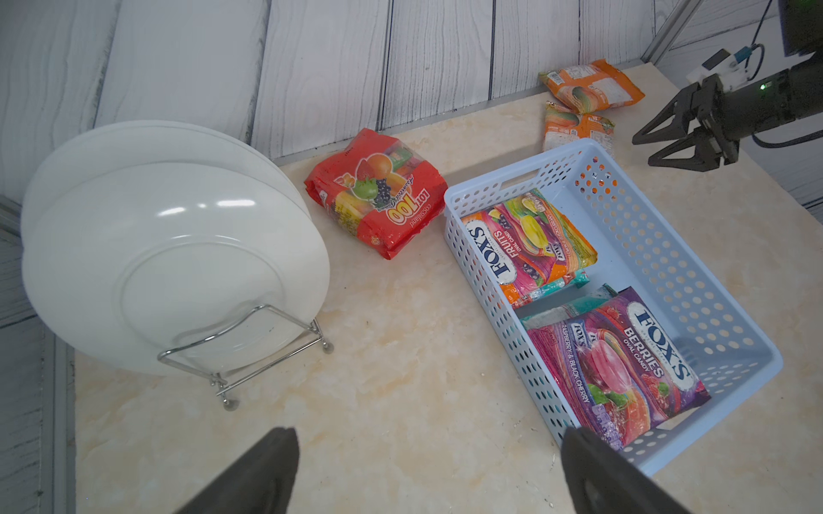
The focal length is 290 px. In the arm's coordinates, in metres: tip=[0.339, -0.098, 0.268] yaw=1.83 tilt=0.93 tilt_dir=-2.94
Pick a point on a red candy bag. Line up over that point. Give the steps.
Red candy bag: at (381, 189)
Spot straight below the gripper: (403, 427)
Error right in the picture ≈ -0.037 m
Error up in the picture ≈ 0.267 m
Picture right, in the arm's axes = (cos(yaw), sin(yaw)) = (cos(1.83), sin(1.83)) = (-0.256, 0.967)
Picture up, in the arm's axes = (-sin(yaw), cos(yaw)) = (-0.967, -0.256)
Move = error right × picture right + error up × picture up = -0.037 × (-0.256, 0.967) + 0.267 × (-0.967, -0.256) = (-0.249, -0.104) m
Target = tip + move = (0.339, -0.098) + (-0.249, -0.104) = (0.090, -0.202) m
Distance to move = √((-0.249)² + (-0.104)²) = 0.270 m
Lined up to begin with (within 0.02 m)? 0.270 ≥ 0.02, so no
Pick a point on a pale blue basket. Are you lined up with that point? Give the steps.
Pale blue basket: at (647, 259)
Spot straight below the gripper: (403, 427)
Error right in the picture ≈ 0.328 m
Error up in the picture ≈ 0.192 m
Picture right, in the arm's axes = (cos(yaw), sin(yaw)) = (cos(1.83), sin(1.83)) = (-0.256, 0.967)
Picture up, in the arm's axes = (-sin(yaw), cos(yaw)) = (-0.967, -0.256)
Move = error right × picture right + error up × picture up = 0.328 × (-0.256, 0.967) + 0.192 × (-0.967, -0.256) = (-0.270, 0.268) m
Target = tip + move = (0.339, -0.098) + (-0.270, 0.268) = (0.069, 0.170) m
Distance to move = √((-0.270)² + 0.268²) = 0.380 m
Lined up (within 0.02 m)? 0.380 ≥ 0.02, so no
